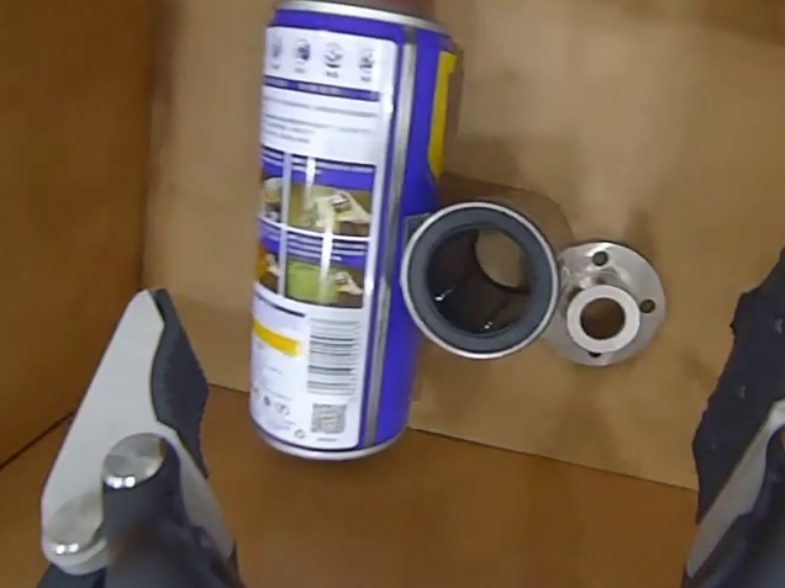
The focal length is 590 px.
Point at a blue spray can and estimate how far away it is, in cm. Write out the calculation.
Pixel: (333, 208)
Endpoints: (260, 161), (440, 185)
Span in the image = sqrt((440 - 260)^2 + (185 - 161)^2) = 182 px
Actual span ≈ 5.7 cm
Depth = focal length * actual span / span in the image = 590 * 5.7 / 182 = 18.5 cm
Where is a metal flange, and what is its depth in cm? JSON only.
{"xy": [609, 306], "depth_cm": 24.3}
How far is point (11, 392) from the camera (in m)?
0.20
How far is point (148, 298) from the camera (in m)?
0.11
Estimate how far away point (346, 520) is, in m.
0.21
